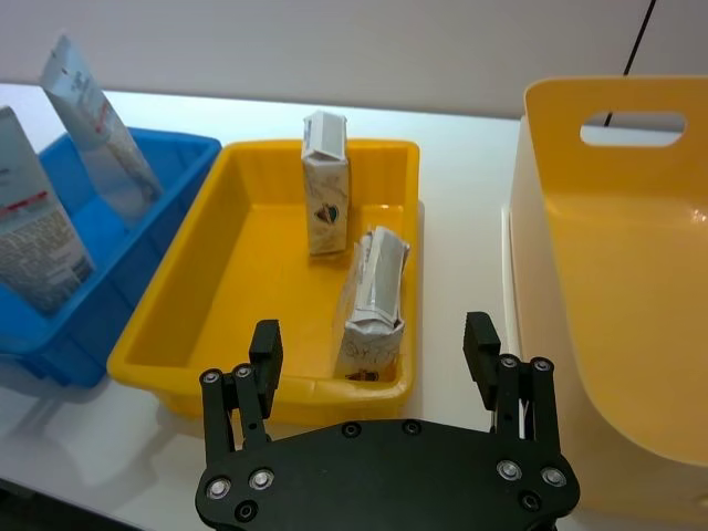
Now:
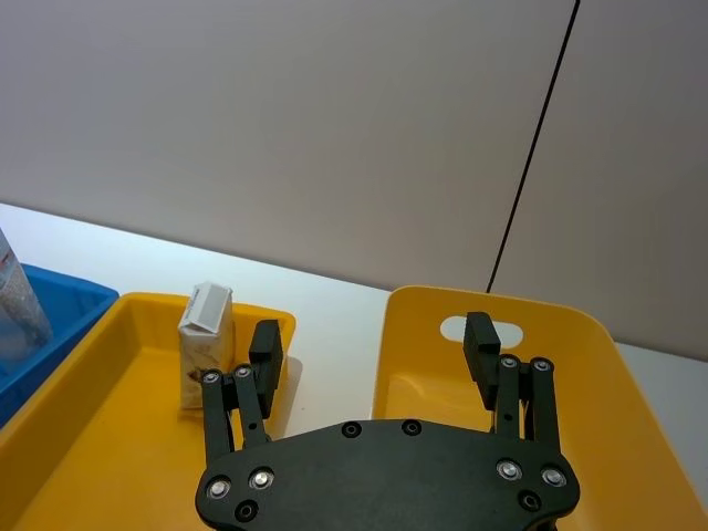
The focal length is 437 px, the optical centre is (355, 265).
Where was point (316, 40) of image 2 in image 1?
out of view
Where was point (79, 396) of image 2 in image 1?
[209, 248]
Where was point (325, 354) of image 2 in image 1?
[444, 189]
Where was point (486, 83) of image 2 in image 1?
out of view
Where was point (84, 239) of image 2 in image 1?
[161, 111]
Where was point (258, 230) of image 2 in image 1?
[342, 70]
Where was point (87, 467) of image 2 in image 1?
[234, 313]
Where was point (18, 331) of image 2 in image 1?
[135, 189]
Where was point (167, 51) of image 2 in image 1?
out of view
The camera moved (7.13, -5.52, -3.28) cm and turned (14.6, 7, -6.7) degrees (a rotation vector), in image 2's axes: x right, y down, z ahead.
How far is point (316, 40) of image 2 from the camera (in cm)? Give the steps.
Match in image 1: out of view, so can't triangulate
Depth: about 45.2 cm
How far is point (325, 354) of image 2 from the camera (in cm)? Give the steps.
Match in image 1: (444, 189)
Lens distortion: small
With the camera's turn undone = (444, 189) rotated by (-14.6, -7, 6.7) degrees = (390, 309)
Disparity in x = 390 - 325 = 65 px
Pixels from centre = 390 - 355 = 35 px
Depth = (focal length * move right - pixels from centre * move ahead) / disparity = (437 * 7.13 - 35 * (-3.28)) / 65 = (3115.81 - (-114.8)) / 65 = 3230.61 / 65 = 49.7 cm
